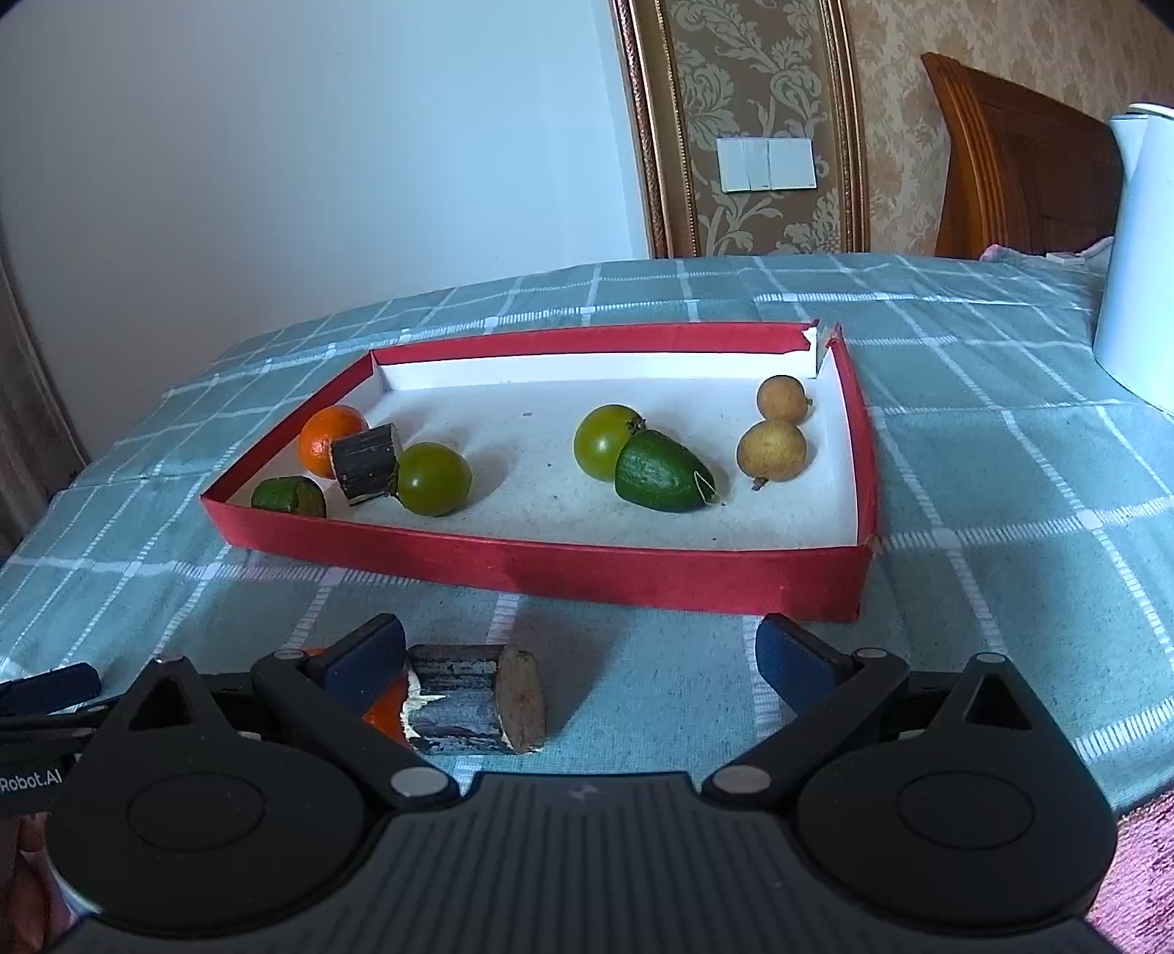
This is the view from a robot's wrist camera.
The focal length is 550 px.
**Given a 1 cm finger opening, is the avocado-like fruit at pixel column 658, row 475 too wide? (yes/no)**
yes

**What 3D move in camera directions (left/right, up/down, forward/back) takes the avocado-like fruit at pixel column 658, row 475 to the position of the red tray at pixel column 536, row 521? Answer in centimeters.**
5.0 to the left; 1.9 down; 2.3 forward

